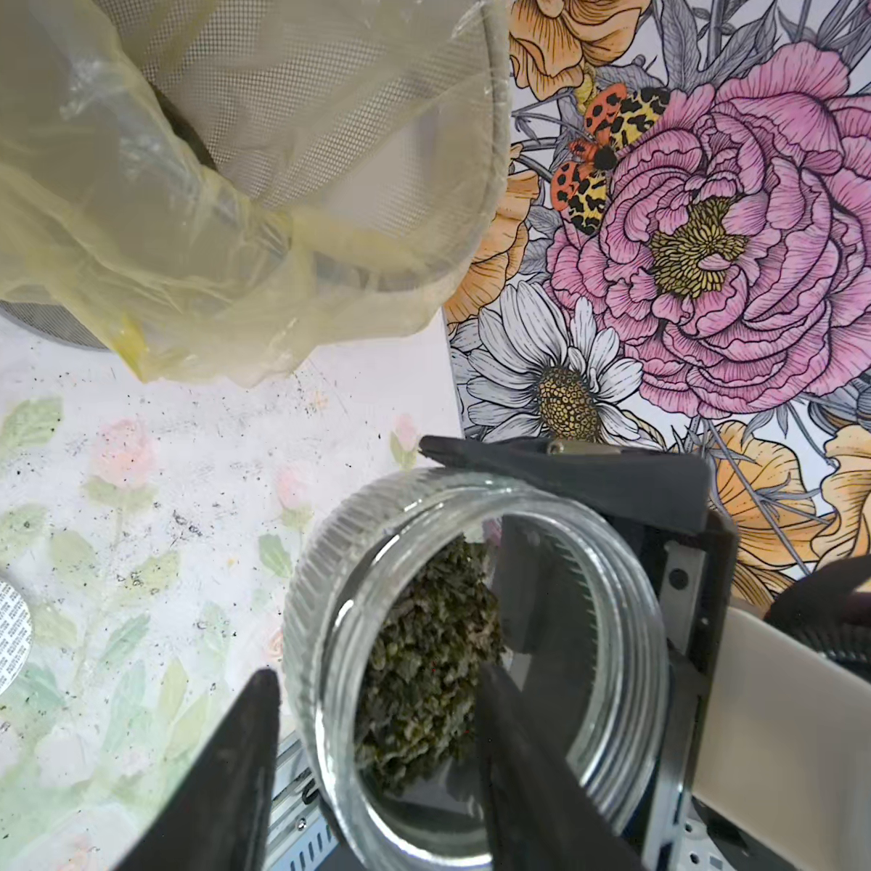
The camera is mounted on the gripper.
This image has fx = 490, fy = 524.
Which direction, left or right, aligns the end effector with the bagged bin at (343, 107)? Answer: Left
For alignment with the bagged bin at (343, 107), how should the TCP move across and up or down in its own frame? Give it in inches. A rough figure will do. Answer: 1 in left, then 5 in up
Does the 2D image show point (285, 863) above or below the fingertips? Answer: Below
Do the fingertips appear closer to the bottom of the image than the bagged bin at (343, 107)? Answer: Yes
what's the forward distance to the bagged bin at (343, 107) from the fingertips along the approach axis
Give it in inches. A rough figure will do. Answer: 12 in
